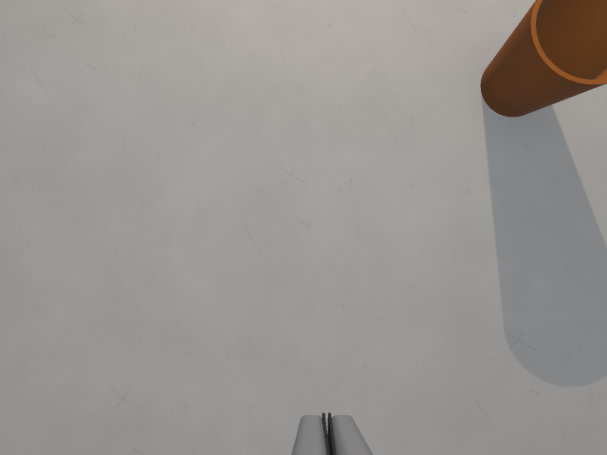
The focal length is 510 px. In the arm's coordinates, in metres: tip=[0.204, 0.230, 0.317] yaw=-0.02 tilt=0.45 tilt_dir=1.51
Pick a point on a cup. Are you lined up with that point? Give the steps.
Cup: pixel (571, 46)
Spot straight below the gripper: (288, 320)
Offset right in the picture ≈ 0.198 m
Offset up in the picture ≈ 0.193 m
Picture right, in the arm's axes = (cos(yaw), sin(yaw)) = (cos(-0.02), sin(-0.02)) = (1.000, -0.020)
Picture up, in the arm's axes = (-sin(yaw), cos(yaw)) = (0.020, 1.000)
Move = offset right × picture right + offset up × picture up = 0.198 × (1.000, -0.020) + 0.193 × (0.020, 1.000) = (0.202, 0.189) m
New position = tip + move = (0.204, 0.230) + (0.202, 0.189) = (0.406, 0.419) m
Distance to move = √(0.202² + 0.189²) = 0.277 m
Lined up (within 0.02 m)? 0.277 ≥ 0.02, so no
